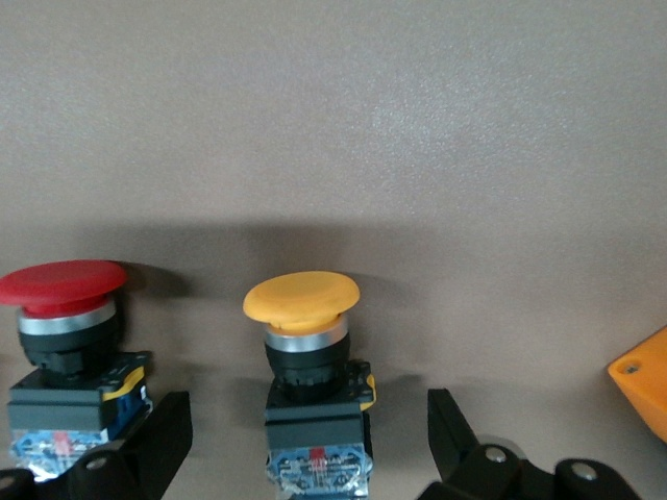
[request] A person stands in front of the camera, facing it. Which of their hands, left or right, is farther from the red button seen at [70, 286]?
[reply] left
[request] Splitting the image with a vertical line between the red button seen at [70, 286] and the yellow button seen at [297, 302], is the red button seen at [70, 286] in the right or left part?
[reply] left
